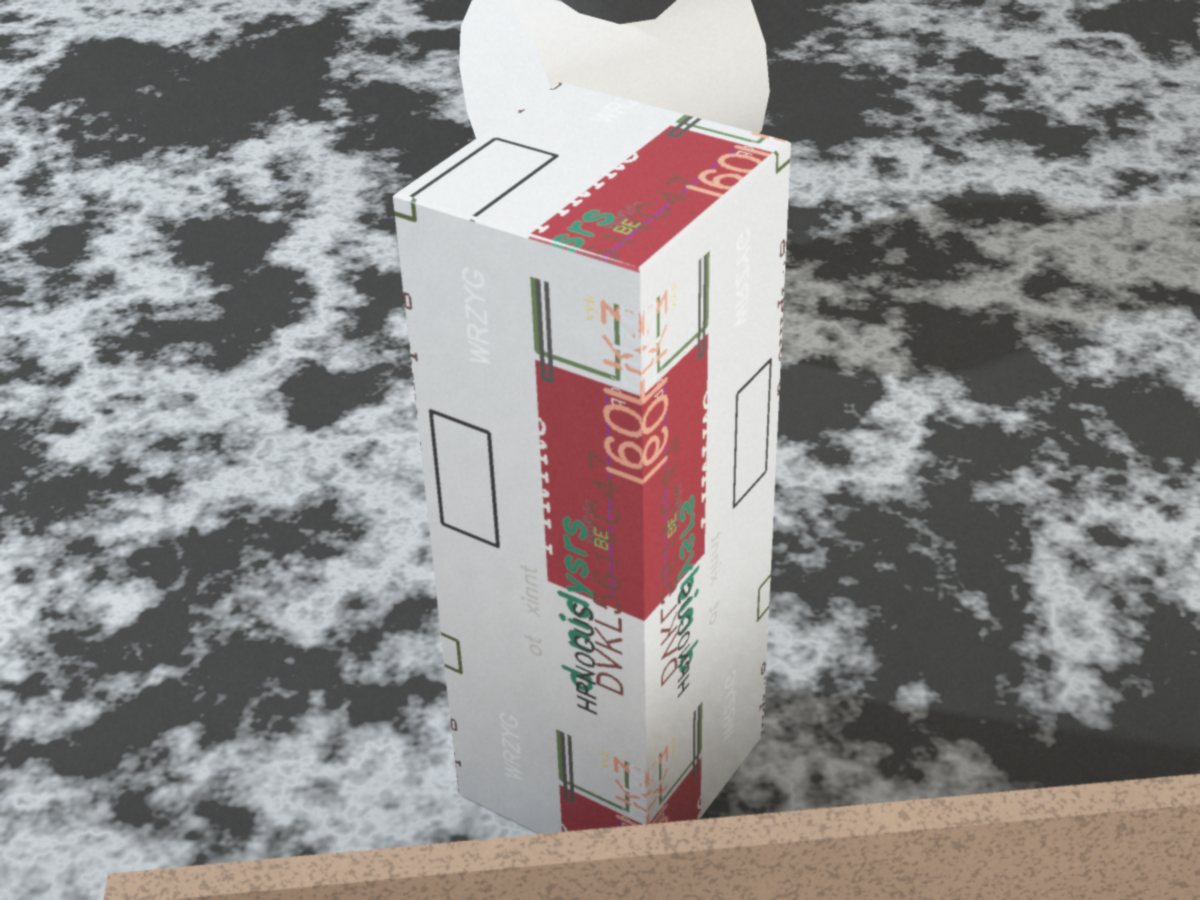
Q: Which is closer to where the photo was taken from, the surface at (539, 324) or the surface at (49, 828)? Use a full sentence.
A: Looking at the surface at (539, 324) and the surface at (49, 828), what sits nearer the lens is the surface at (539, 324).
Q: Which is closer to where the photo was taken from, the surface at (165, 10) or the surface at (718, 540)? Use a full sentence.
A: Looking at the surface at (165, 10) and the surface at (718, 540), what sits nearer the lens is the surface at (718, 540).
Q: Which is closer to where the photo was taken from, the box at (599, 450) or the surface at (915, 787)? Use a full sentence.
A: Looking at the box at (599, 450) and the surface at (915, 787), what sits nearer the lens is the box at (599, 450).
